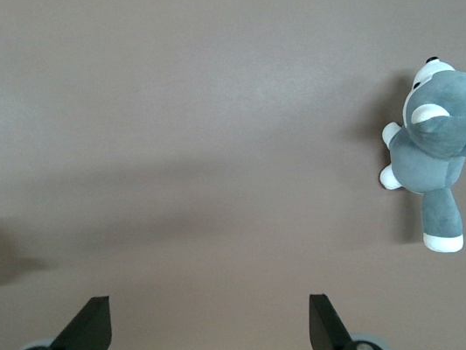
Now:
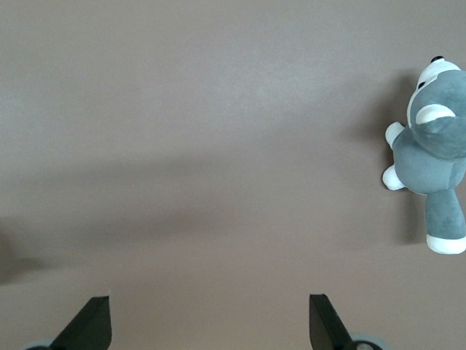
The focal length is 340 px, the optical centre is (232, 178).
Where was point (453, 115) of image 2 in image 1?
[447, 114]
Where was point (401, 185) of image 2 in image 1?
[398, 184]
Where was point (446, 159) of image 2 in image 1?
[441, 158]
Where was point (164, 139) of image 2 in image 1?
[164, 140]
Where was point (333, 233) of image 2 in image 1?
[331, 232]
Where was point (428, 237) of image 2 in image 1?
[425, 236]
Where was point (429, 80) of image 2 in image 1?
[424, 80]
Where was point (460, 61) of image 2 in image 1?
[455, 62]
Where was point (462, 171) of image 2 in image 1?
[457, 170]
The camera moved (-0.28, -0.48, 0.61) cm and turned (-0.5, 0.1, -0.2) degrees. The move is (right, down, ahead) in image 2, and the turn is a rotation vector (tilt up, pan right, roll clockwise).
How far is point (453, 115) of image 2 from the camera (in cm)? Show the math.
Match in image 1: (447, 114)
Lens distortion: small
With the camera's turn undone = (447, 114) rotated by (0.5, -0.1, 0.2) degrees = (447, 112)
Parallax in x = 447 − 453 = -6 px, too small to triangulate
Depth by eye ≈ 39.7 cm
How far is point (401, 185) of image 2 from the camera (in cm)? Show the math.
Match in image 1: (398, 184)
Lens distortion: small
With the camera's turn undone = (398, 184) rotated by (0.5, -0.1, 0.2) degrees = (397, 182)
Parallax in x = 397 − 401 = -4 px, too small to triangulate
Depth by eye ≈ 53.9 cm
